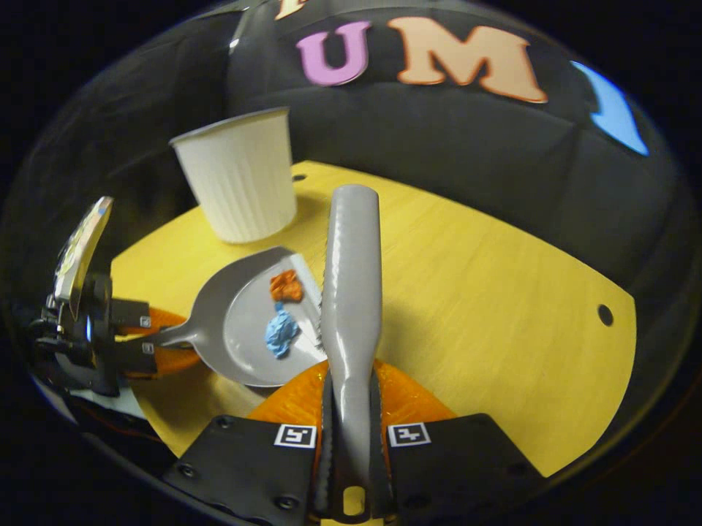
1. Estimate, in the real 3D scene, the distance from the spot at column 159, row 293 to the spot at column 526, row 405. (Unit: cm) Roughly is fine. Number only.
53
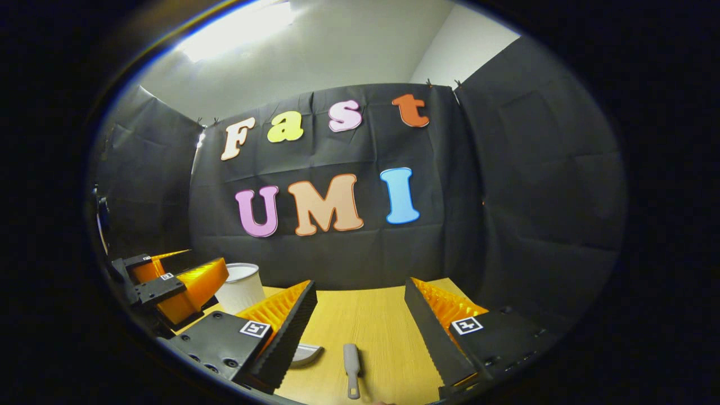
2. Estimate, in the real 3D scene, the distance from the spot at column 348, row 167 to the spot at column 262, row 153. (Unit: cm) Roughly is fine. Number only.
45
